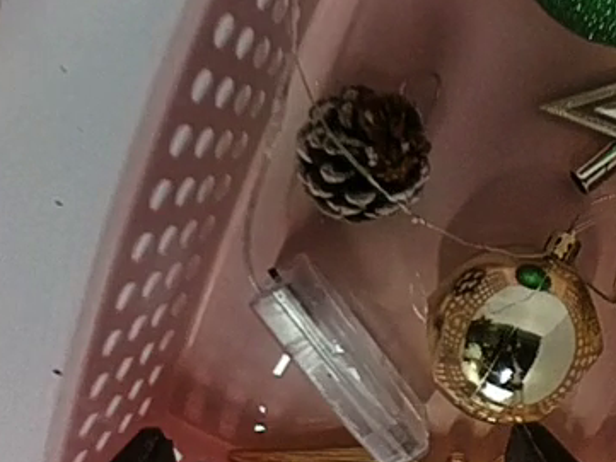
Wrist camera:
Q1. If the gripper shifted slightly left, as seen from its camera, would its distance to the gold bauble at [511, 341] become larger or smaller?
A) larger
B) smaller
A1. A) larger

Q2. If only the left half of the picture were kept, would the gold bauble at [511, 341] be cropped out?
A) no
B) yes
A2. B) yes

